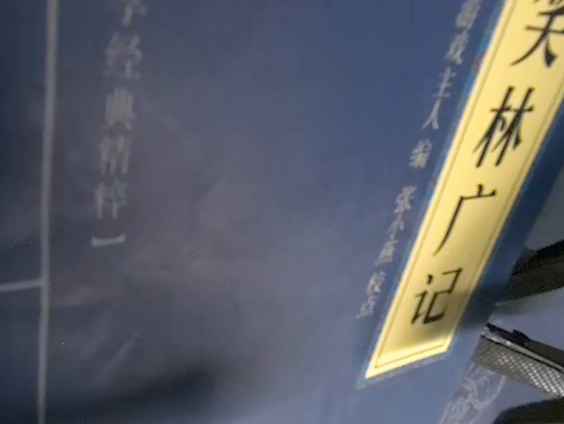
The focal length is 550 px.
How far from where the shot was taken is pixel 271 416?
106mm

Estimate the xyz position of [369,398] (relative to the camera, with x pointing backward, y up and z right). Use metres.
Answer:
(-0.127, -0.040, 0.019)

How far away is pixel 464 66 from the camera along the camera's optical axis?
101mm

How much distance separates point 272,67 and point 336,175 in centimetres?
2.3

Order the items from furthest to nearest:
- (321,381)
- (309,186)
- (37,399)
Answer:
1. (321,381)
2. (309,186)
3. (37,399)

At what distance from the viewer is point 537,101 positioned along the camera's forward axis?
119 millimetres

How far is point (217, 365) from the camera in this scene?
9.0 centimetres

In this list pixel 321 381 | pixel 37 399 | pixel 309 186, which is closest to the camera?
pixel 37 399

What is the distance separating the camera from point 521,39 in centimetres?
10.8

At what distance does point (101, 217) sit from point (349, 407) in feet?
0.260

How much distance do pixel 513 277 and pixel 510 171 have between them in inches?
1.41

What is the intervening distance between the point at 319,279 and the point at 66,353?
0.047m

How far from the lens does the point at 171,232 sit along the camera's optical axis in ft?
0.243

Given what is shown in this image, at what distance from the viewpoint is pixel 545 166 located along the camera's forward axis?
0.433 ft

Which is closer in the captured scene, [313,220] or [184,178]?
[184,178]

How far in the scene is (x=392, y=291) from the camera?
0.377 feet

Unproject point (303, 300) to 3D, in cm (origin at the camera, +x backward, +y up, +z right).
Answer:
(-9.9, -1.5, 0.3)

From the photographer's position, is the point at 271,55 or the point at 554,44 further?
the point at 554,44

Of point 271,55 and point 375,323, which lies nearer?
point 271,55

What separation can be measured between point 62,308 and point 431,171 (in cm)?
7.0

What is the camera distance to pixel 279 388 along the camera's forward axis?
104 millimetres

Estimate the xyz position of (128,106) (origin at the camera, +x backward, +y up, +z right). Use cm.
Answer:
(-6.3, 1.1, -1.8)

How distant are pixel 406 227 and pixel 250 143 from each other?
0.043 m
